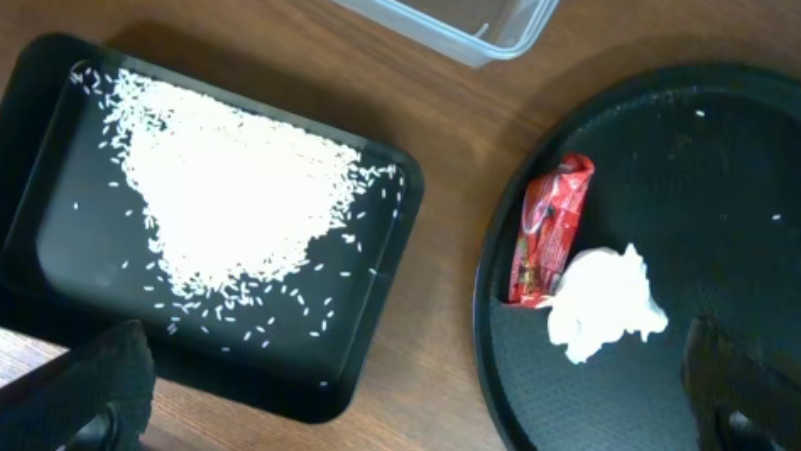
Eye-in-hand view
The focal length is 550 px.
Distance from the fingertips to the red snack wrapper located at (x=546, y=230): 11.5 inches.
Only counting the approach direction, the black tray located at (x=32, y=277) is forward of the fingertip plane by 8.9 inches.
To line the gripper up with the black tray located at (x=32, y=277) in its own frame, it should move 10.5 inches left and 6.6 inches down.
